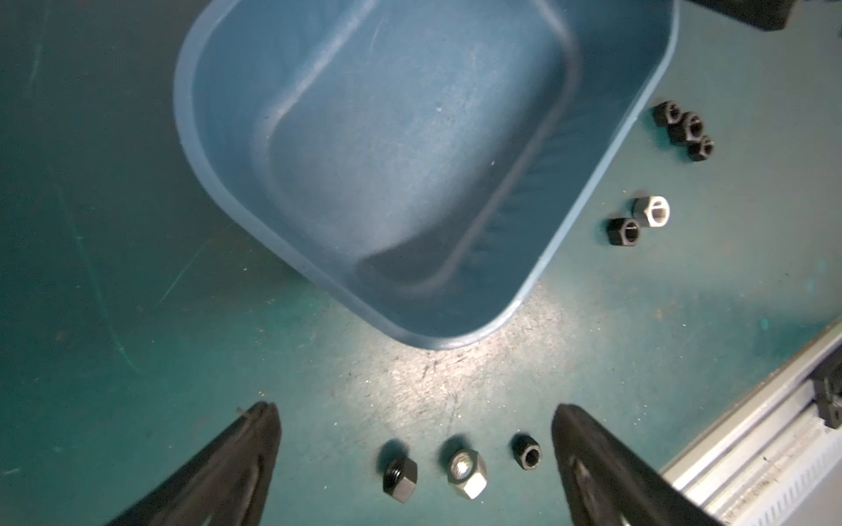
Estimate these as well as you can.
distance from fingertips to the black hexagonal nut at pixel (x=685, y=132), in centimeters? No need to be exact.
30 centimeters

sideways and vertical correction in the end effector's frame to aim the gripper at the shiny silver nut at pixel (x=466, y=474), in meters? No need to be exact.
0.03 meters right; 0.13 meters down

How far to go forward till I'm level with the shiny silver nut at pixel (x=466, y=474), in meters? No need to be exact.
0.05 meters

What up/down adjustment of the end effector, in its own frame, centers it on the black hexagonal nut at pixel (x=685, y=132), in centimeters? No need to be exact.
6 centimeters up

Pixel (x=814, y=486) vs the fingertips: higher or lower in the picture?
lower

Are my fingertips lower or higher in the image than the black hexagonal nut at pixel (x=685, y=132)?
lower

